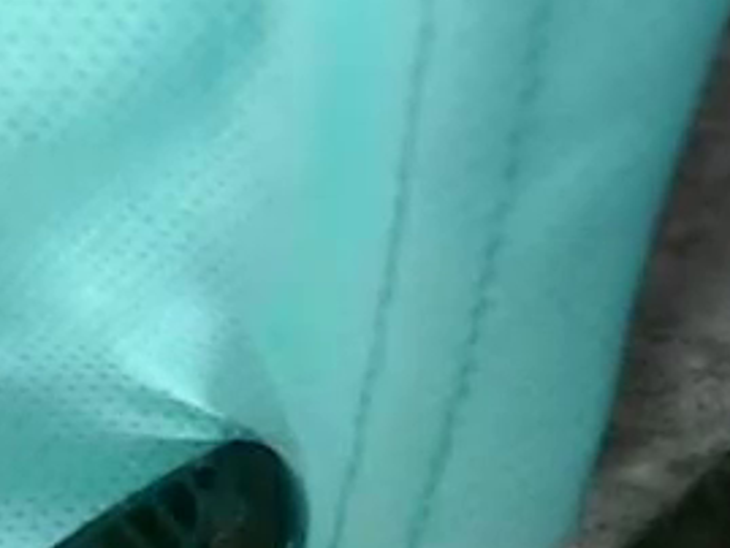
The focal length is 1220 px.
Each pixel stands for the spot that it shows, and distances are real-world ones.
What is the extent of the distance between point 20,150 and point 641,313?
0.174 feet

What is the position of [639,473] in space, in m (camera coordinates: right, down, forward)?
(0.026, 0.019, 0.114)

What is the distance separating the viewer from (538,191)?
0.093m

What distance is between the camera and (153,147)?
10.0cm

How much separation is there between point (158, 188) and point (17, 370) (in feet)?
0.095

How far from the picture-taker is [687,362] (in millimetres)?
105

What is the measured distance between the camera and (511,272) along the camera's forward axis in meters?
0.096

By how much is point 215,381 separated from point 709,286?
4.6cm

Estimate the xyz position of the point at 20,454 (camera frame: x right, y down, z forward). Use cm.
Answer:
(-3.5, 1.8, 12.4)

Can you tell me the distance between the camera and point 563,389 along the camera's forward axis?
0.105m

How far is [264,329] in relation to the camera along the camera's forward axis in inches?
4.35

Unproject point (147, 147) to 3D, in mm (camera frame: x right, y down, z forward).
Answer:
(-18, -10, 100)

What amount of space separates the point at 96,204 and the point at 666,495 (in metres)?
0.059

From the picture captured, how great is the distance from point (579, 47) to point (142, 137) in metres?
0.036

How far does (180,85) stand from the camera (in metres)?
0.095

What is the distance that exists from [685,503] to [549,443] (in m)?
0.016

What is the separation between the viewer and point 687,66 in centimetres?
8.7

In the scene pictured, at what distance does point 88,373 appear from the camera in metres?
0.119
